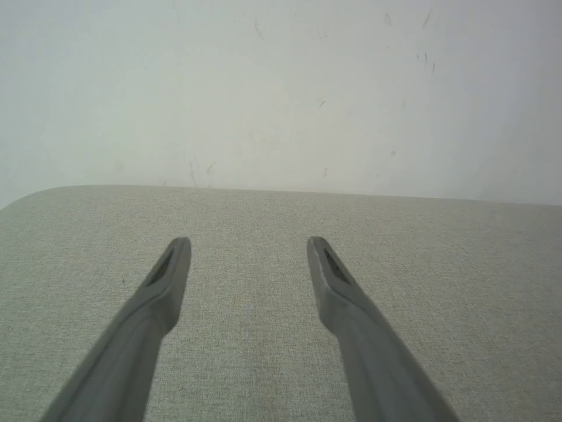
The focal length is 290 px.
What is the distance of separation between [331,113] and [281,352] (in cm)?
45.3

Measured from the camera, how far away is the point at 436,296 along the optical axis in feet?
0.874

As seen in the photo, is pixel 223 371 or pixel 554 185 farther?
pixel 554 185

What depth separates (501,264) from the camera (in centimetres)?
32.2

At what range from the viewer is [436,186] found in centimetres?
63.4

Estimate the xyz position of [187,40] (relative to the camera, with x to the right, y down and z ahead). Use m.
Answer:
(-0.156, -0.282, 0.470)

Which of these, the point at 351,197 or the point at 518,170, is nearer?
the point at 351,197

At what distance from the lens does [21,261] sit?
27.1cm

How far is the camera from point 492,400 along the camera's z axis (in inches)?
7.49

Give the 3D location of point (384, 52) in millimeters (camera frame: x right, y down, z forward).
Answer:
(172, -265, 499)

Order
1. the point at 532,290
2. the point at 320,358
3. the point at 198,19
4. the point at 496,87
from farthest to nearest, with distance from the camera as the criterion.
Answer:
the point at 496,87 > the point at 198,19 > the point at 532,290 > the point at 320,358

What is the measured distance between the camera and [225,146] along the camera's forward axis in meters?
0.563

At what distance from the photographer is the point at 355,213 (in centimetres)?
40.4

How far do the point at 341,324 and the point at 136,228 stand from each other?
0.315 m

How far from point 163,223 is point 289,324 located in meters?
0.208

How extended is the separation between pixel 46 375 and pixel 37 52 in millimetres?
545

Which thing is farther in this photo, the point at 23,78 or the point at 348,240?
the point at 23,78

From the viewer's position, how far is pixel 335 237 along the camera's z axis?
0.342m

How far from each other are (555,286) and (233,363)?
0.330 metres

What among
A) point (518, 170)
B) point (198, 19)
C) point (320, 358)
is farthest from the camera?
point (518, 170)

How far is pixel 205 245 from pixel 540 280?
35.3 cm

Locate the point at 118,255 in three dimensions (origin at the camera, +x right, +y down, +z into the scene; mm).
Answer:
(-169, 46, 284)

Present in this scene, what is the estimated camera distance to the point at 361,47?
0.493 meters
